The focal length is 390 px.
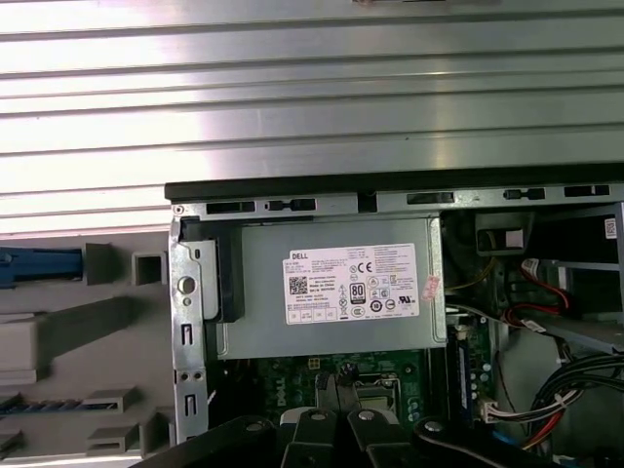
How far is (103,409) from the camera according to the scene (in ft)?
1.121

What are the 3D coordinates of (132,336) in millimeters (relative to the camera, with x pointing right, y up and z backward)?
(-173, -95, -368)

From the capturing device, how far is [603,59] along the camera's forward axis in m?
0.391

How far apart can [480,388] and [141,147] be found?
1.308 feet

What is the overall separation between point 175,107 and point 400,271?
288 millimetres

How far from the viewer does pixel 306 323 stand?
221 millimetres

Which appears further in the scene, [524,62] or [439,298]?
[524,62]

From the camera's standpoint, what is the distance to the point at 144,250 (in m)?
0.372

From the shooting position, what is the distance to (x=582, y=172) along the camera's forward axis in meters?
0.217

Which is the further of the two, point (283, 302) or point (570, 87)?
point (570, 87)

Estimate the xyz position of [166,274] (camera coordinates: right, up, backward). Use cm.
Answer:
(-12.6, -3.1, -33.2)

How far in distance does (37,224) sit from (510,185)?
0.415 meters

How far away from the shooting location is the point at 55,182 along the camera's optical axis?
1.238 feet

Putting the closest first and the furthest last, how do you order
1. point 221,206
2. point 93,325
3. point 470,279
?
point 221,206 < point 93,325 < point 470,279

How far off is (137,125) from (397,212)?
29.2 centimetres

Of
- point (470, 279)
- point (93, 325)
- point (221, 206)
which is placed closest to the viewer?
point (221, 206)

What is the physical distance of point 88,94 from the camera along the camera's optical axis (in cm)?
38.1

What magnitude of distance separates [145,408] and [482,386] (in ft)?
1.043

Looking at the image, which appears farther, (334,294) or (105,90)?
(105,90)

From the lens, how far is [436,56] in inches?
15.33

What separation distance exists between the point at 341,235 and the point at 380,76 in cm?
23.7

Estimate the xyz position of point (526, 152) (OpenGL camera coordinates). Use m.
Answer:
(0.218, 0.087, -0.387)

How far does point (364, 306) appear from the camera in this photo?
222 mm
